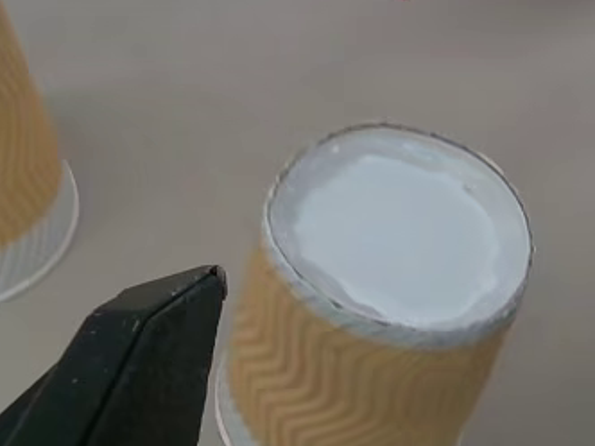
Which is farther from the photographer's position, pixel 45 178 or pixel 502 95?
pixel 502 95

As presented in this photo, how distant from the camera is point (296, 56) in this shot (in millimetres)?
282

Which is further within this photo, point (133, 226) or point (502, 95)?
point (502, 95)

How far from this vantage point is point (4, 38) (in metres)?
0.184

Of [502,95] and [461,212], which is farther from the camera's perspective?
[502,95]

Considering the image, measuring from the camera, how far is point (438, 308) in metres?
0.126

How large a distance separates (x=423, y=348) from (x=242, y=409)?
6.2 cm

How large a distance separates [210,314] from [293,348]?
0.144 ft

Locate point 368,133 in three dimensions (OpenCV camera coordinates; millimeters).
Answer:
(15, -19, 147)

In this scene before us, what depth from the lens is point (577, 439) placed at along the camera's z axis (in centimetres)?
19.4

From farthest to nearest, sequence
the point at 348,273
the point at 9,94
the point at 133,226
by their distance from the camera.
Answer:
the point at 133,226 > the point at 9,94 > the point at 348,273

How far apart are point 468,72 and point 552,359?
0.131 m

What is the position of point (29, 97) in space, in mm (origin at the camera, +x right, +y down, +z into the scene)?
(-70, -33, 198)

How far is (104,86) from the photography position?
0.857 feet

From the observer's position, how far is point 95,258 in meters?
0.221

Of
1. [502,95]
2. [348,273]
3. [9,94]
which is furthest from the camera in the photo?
[502,95]

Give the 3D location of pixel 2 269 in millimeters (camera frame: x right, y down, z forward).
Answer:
(-81, 13, 209)

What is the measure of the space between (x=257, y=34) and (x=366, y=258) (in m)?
0.179

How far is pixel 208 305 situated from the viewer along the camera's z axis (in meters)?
0.098

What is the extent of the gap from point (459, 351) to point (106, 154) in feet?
0.504

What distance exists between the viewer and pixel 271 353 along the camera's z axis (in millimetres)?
147

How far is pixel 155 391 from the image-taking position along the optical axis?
0.254ft

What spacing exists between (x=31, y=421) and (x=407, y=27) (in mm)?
264
